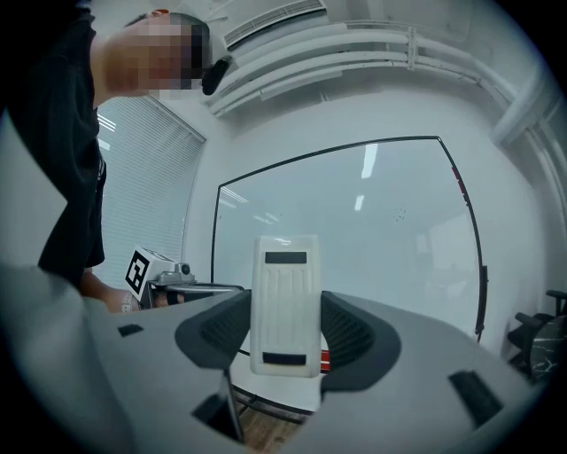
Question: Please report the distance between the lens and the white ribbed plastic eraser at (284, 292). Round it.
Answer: 4 inches

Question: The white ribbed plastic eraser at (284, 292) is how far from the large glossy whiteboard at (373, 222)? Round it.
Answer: 18 inches

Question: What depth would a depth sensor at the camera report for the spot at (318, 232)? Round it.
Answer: 19 inches

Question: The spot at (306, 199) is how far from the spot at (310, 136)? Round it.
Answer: 31 inches

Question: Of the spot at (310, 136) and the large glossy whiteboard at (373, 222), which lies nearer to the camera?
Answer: The large glossy whiteboard at (373, 222)

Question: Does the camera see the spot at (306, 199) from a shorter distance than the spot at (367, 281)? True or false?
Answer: False

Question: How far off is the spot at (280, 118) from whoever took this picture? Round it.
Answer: 47 inches

